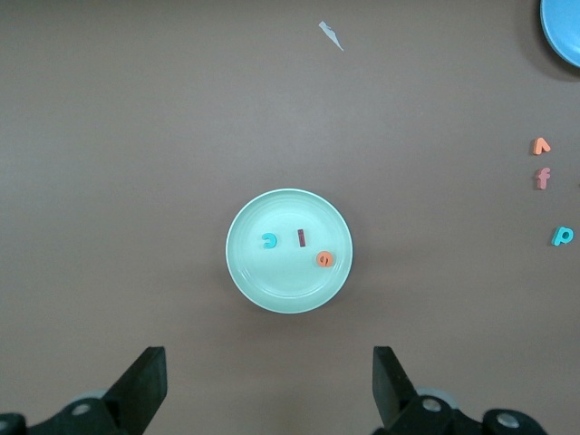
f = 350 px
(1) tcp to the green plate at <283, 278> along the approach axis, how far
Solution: 39.9 cm from the fingertips.
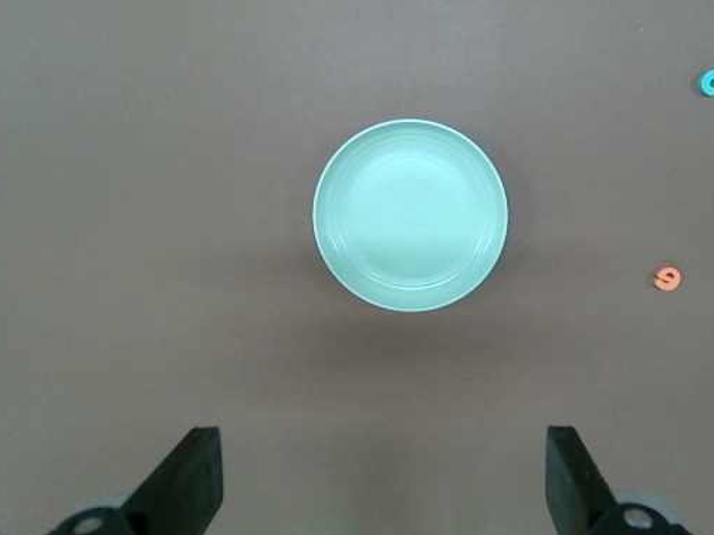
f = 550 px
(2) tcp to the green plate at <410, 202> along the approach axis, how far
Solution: 41.5 cm from the fingertips.
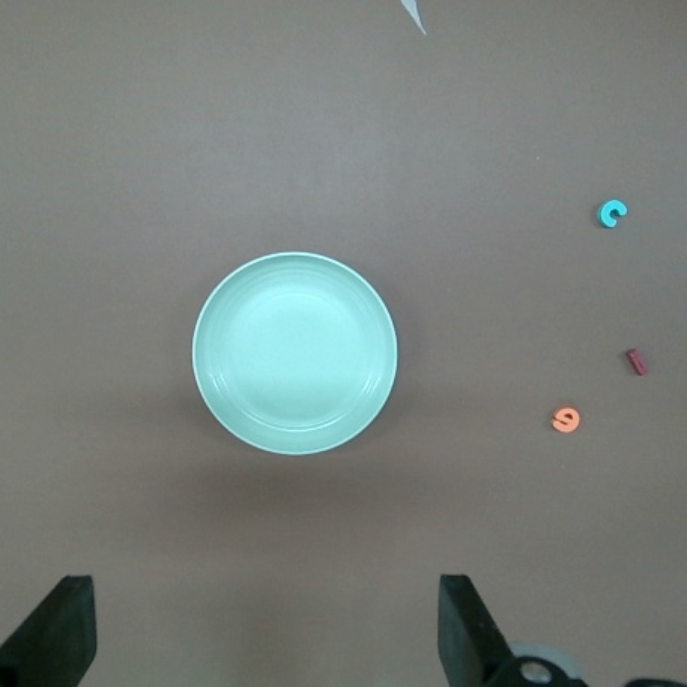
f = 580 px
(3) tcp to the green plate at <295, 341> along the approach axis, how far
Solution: 41.8 cm from the fingertips.
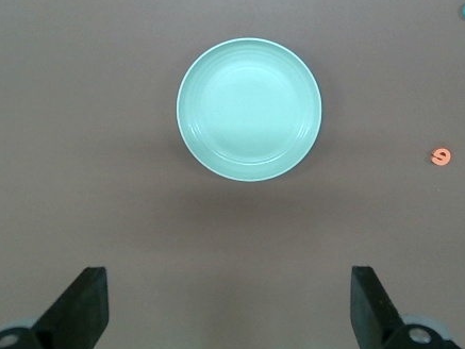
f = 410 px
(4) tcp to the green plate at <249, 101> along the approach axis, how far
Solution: 41.8 cm from the fingertips.
